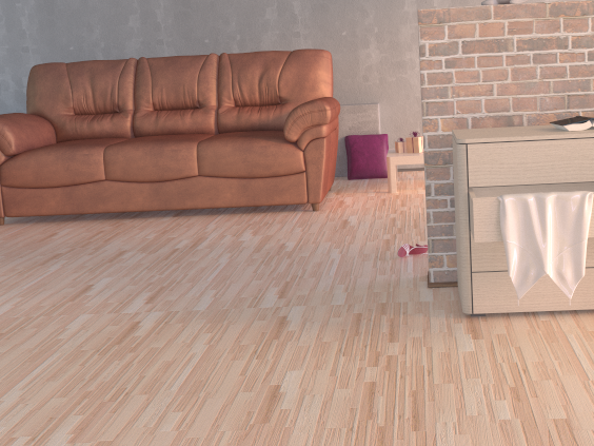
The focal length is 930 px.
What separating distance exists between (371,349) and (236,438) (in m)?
0.72

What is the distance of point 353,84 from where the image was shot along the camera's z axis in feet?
23.3

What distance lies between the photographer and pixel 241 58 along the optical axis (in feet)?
20.5

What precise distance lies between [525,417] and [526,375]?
297mm

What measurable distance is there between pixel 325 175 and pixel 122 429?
3.36m

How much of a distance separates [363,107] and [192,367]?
4.37 meters

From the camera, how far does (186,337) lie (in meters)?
3.17

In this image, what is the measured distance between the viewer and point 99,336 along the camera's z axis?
326 cm

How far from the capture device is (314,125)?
5466 mm

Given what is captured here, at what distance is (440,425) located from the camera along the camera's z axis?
2268mm

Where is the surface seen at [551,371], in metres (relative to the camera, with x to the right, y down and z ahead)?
(0.71, 0.42, 2.57)

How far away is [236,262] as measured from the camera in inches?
170

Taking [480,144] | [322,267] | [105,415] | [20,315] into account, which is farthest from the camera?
[322,267]

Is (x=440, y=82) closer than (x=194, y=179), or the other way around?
(x=440, y=82)

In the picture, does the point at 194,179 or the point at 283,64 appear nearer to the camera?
the point at 194,179

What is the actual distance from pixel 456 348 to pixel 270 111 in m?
3.51

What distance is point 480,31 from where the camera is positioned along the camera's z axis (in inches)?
134

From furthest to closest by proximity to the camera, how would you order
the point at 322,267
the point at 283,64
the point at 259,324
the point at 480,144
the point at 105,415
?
1. the point at 283,64
2. the point at 322,267
3. the point at 259,324
4. the point at 480,144
5. the point at 105,415

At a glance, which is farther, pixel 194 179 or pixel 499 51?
pixel 194 179

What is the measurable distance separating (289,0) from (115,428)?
5143 mm

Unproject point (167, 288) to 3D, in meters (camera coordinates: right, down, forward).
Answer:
(-0.53, 0.27, 3.90)

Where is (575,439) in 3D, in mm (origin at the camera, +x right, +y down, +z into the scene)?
(644, 500, 2124)

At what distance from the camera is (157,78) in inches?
246
